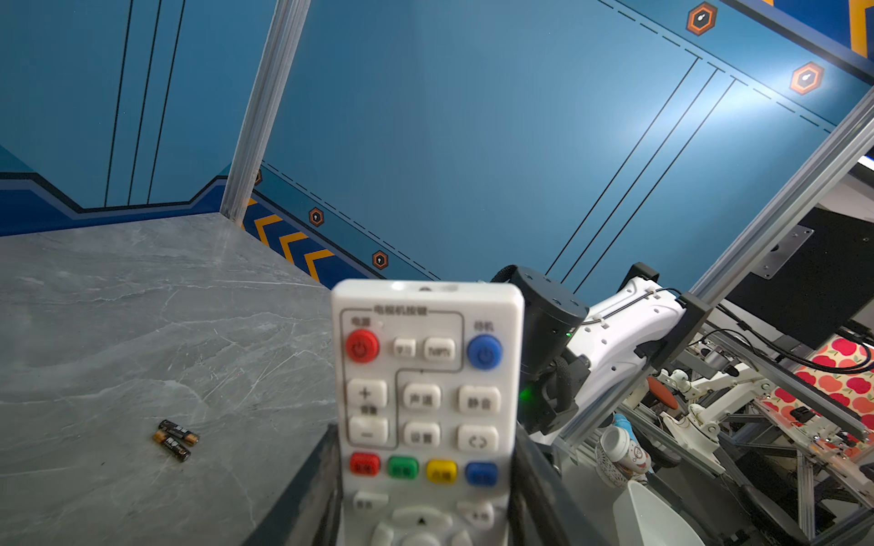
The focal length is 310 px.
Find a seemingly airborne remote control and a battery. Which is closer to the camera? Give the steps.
Seemingly airborne remote control: pixel (426, 340), depth ≈ 7.6 cm
Battery: pixel (180, 433), depth ≈ 34.8 cm
Comparison: 7.6 < 34.8
Closer to the camera: seemingly airborne remote control
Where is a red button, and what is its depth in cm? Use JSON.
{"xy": [362, 344], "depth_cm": 7.6}
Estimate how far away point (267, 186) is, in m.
0.803
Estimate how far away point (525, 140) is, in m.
0.627
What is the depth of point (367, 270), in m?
0.791
